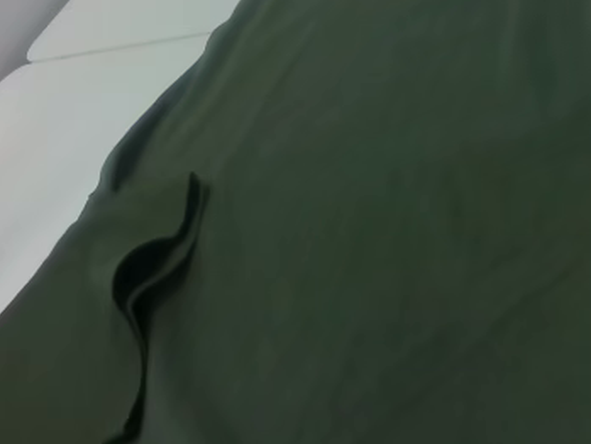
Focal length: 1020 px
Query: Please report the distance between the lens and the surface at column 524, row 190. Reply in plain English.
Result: Looking through the camera, the surface at column 524, row 190 is about 0.420 m away.
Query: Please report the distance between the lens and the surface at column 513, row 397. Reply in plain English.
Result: Looking through the camera, the surface at column 513, row 397 is about 0.352 m away.
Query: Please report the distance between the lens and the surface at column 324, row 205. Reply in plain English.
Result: Looking through the camera, the surface at column 324, row 205 is about 0.506 m away.
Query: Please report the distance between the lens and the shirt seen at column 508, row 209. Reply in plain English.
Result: Looking through the camera, the shirt seen at column 508, row 209 is about 0.419 m away.
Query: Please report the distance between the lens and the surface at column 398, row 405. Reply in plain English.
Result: Looking through the camera, the surface at column 398, row 405 is about 0.382 m away.
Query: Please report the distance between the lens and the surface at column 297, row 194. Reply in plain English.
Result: Looking through the camera, the surface at column 297, row 194 is about 0.528 m away.
